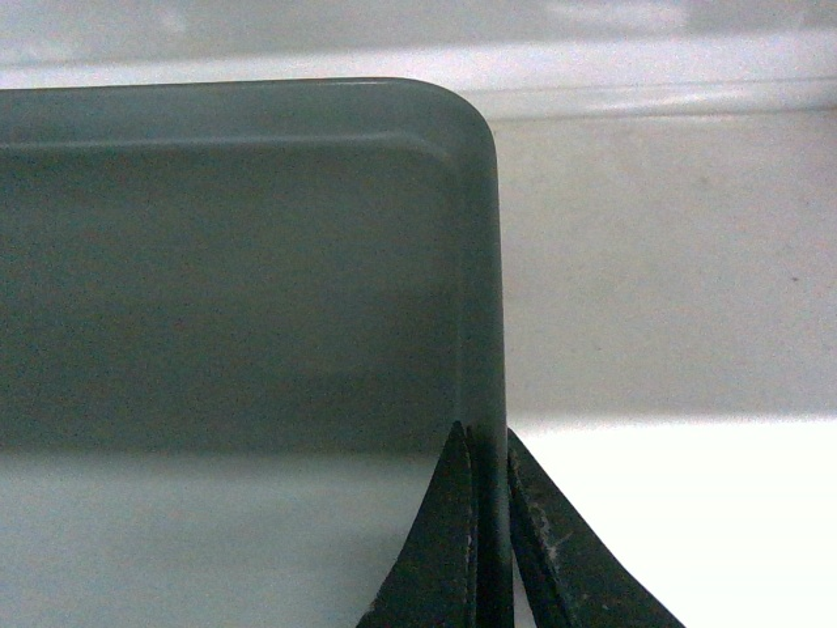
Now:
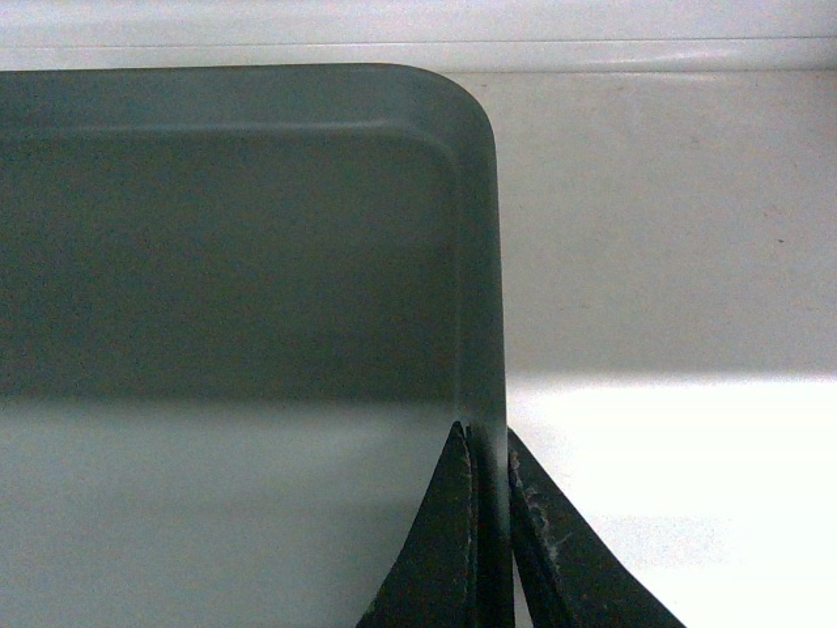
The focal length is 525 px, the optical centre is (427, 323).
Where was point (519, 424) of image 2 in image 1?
hidden
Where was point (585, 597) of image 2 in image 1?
on the gripper
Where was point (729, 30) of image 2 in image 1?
[733, 75]
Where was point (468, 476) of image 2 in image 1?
on the gripper
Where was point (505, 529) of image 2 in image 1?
on the gripper
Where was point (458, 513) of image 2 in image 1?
on the gripper
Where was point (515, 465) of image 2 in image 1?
on the gripper
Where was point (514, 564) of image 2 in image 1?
on the gripper
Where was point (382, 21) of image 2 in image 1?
hidden
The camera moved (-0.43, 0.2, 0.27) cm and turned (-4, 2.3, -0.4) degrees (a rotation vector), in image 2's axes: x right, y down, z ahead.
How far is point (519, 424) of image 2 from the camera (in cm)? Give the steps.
Match in image 1: hidden, so can't triangulate
Depth by eye ≈ 19.5 cm
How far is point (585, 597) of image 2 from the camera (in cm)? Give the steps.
Match in image 1: it moves with the camera, so can't triangulate
Depth by eye ≈ 6.2 cm
